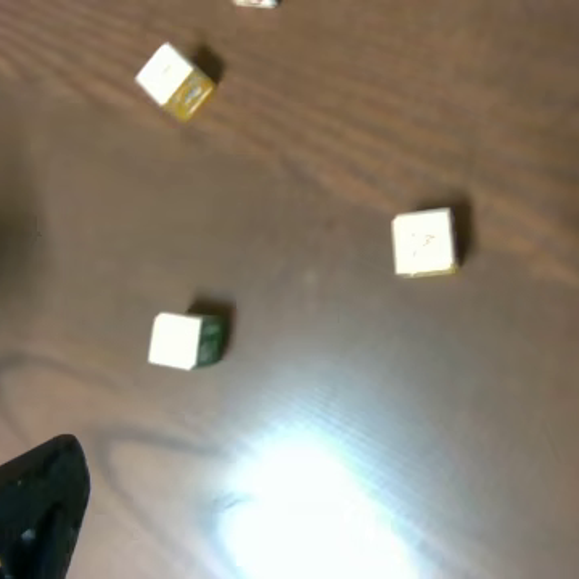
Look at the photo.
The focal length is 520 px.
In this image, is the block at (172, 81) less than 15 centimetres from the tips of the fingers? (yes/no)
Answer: no
